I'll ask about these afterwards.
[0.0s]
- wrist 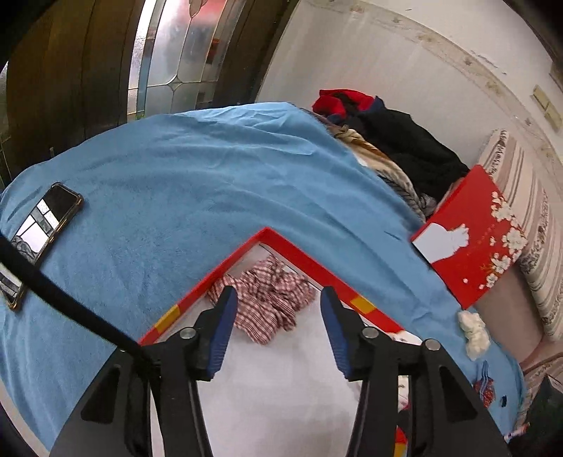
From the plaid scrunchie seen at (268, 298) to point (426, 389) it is 14 centimeters.
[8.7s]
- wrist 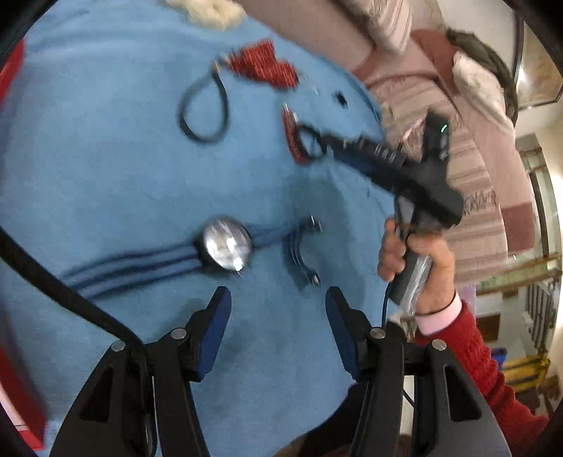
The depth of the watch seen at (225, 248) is 13 centimeters.
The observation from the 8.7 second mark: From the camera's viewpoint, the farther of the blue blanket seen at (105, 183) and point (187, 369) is the blue blanket seen at (105, 183).
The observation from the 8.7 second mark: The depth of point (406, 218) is 19 centimeters.
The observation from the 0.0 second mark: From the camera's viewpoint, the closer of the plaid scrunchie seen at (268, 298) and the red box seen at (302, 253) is the plaid scrunchie.
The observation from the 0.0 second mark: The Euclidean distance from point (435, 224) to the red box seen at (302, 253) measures 32 centimeters.
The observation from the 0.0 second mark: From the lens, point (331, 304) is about 10 centimeters away.
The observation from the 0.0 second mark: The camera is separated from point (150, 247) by 19 centimeters.
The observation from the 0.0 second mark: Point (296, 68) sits 75 centimeters from the camera.
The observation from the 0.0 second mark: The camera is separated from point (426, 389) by 5 centimeters.
